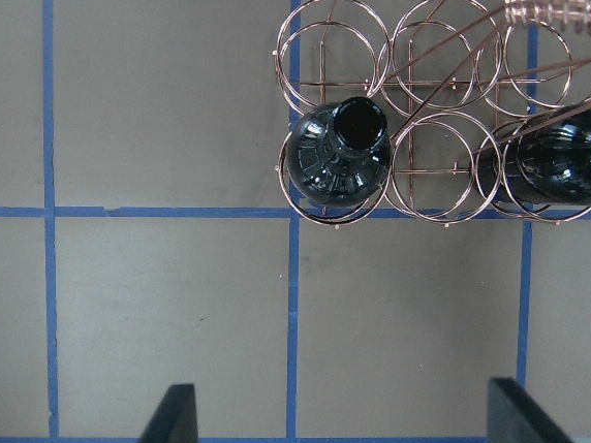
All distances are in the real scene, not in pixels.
line length the point at (137, 151) to the point at (383, 265) = 27.3 centimeters.
line length the point at (34, 68) to the point at (528, 375) = 58.9 centimeters.
line length the point at (62, 422) to the point at (361, 277) = 34.3 centimeters.
